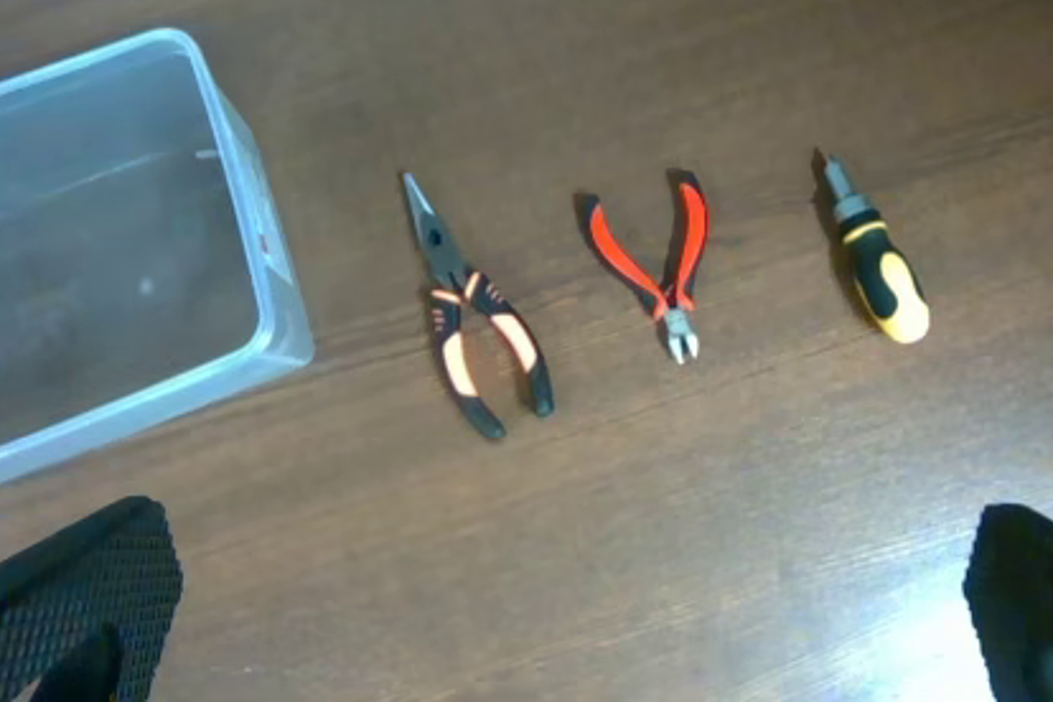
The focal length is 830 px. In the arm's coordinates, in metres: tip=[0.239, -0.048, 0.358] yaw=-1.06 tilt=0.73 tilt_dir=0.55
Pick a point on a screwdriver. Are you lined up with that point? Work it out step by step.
Screwdriver: at (886, 281)
Going straight down, the gripper lands at: (593, 506)
Offset right in the image ≈ 0.161 m
Offset up in the image ≈ 0.120 m
Image right, in the arm's axes = (cos(yaw), sin(yaw)) = (cos(-1.06), sin(-1.06)) = (0.489, -0.872)
Image up, in the arm's axes = (-sin(yaw), cos(yaw)) = (0.872, 0.489)
Move = offset right × image right + offset up × image up = 0.161 × (0.489, -0.872) + 0.120 × (0.872, 0.489) = (0.183, -0.082) m
Goal = tip + move = (0.239, -0.048) + (0.183, -0.082) = (0.422, -0.130) m
Length of the move = √(0.183² + (-0.082)²) = 0.201 m
Lined up (within 0.02 m)? 0.201 ≥ 0.02, so no
